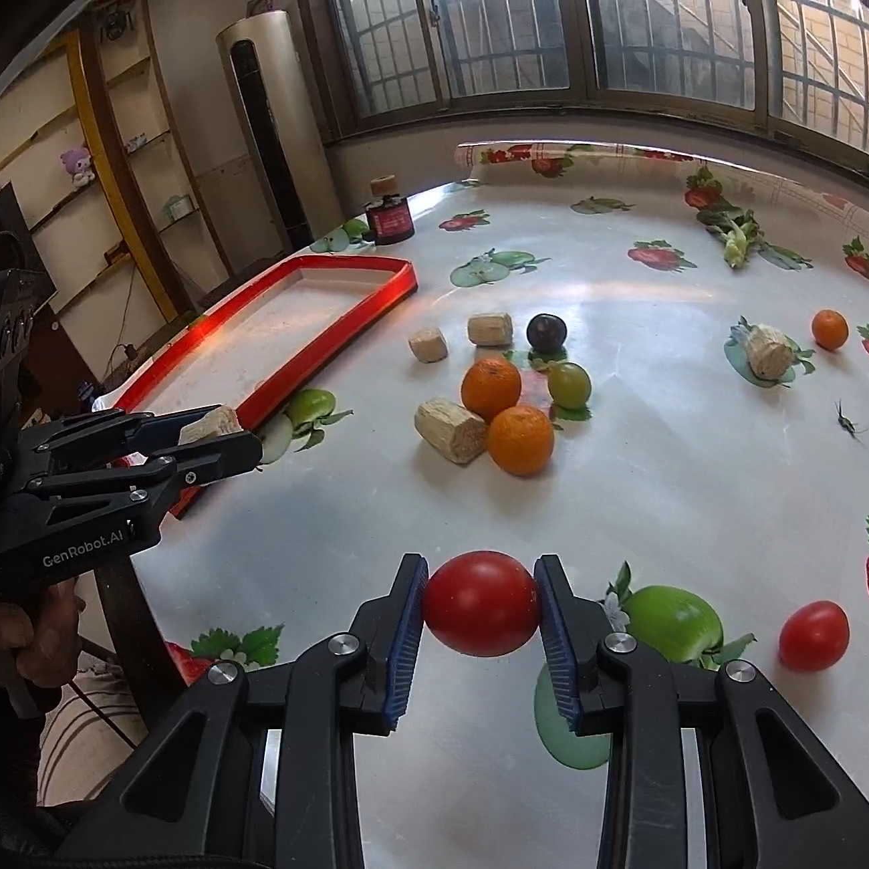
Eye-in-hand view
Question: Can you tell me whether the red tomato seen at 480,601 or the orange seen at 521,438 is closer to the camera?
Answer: The red tomato.

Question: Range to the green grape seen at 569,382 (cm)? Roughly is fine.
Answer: 23 centimetres.

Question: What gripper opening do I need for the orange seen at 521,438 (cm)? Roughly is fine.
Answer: 3 centimetres.

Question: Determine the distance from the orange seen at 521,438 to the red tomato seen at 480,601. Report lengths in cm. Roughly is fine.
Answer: 12 centimetres.

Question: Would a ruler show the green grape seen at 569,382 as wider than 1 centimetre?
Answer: Yes.

